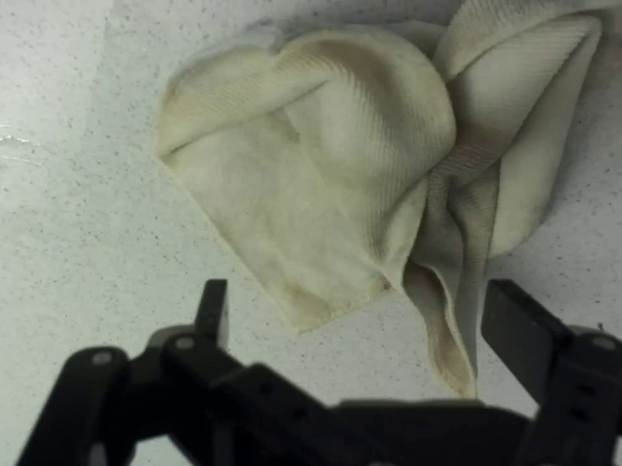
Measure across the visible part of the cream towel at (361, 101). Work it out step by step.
Actual size ~ 16.0 cm
Edge pixels: (243, 37), (546, 202)
Apparent size = sqrt((546 - 243)**2 + (202 - 37)**2) = 345 px
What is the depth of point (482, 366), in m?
0.304
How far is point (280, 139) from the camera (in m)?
0.247
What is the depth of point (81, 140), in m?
0.270
